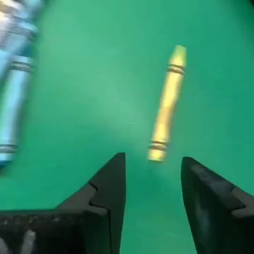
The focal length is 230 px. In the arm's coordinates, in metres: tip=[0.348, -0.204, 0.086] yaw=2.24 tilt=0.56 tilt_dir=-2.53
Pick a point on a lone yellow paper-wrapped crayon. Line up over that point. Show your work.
Lone yellow paper-wrapped crayon: at (165, 103)
Going straight down, the gripper lands at: (145, 168)
Error right in the picture ~ 0.013 m
Error up in the picture ~ 0.044 m
Picture right, in the arm's axes = (cos(yaw), sin(yaw)) = (cos(2.24), sin(2.24)) = (-0.620, 0.784)
Picture up, in the arm's axes = (-sin(yaw), cos(yaw)) = (-0.784, -0.620)
Move = error right * picture right + error up * picture up = 0.013 * (-0.620, 0.784) + 0.044 * (-0.784, -0.620) = (-0.043, -0.017) m
New position = tip + move = (0.348, -0.204) + (-0.043, -0.017) = (0.305, -0.221) m
Length of the move = sqrt((-0.043)**2 + (-0.017)**2) = 0.046 m
Already lined up (within 0.02 m)? 0.046 >= 0.02, so no
